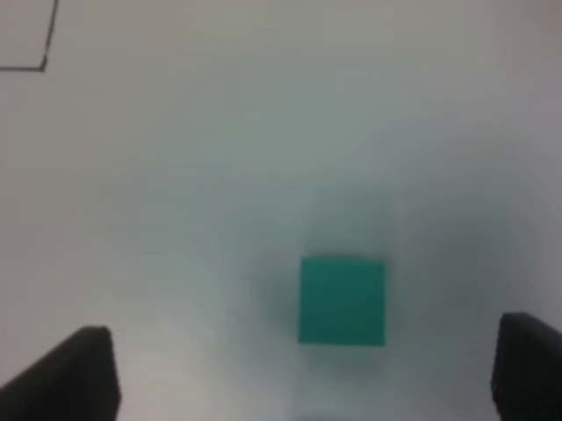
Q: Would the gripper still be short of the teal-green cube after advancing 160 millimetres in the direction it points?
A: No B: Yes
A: A
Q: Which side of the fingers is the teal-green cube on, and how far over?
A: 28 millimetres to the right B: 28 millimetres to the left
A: A
